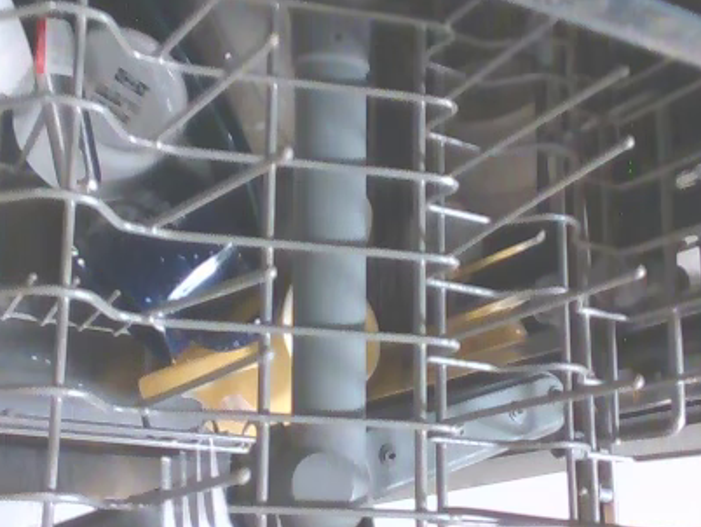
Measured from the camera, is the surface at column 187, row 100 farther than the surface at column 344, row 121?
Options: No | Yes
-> Yes
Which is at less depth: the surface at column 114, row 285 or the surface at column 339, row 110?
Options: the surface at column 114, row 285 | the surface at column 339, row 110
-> the surface at column 339, row 110
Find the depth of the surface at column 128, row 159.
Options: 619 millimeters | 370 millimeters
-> 619 millimeters
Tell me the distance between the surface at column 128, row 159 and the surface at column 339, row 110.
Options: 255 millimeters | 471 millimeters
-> 255 millimeters
